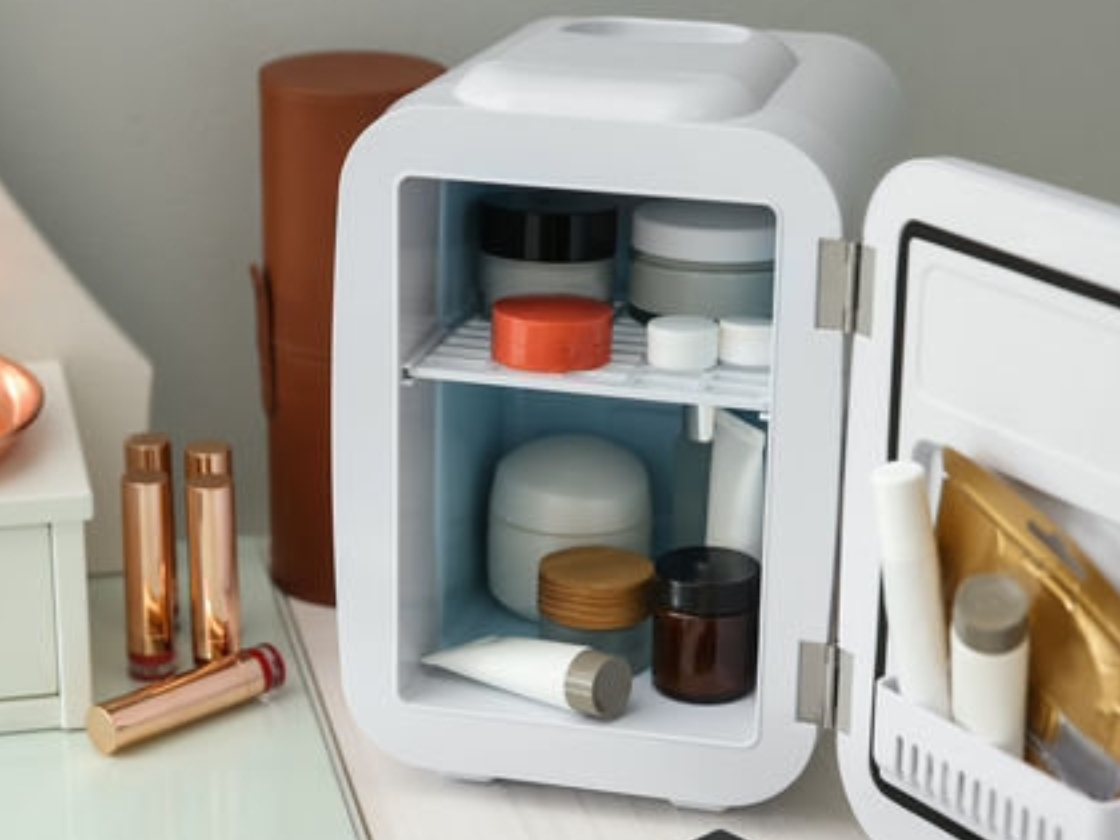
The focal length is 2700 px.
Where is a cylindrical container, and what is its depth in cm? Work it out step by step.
Position in the image: (310, 286)
Opposite edges: (289, 590), (326, 57)
Span in pixels = √((326 - 289)² + (590 - 57)²) = 534 px
Actual span ≈ 23.0 cm
Distance = focal length · actual span / span in pixels = 2700 · 23.0 / 534 = 116.3 cm
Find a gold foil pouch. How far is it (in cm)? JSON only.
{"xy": [1060, 620], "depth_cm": 87.2}
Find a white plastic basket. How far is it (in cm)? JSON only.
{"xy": [1001, 796], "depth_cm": 89.8}
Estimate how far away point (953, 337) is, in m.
0.901
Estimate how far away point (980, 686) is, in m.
0.884
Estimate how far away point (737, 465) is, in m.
1.054
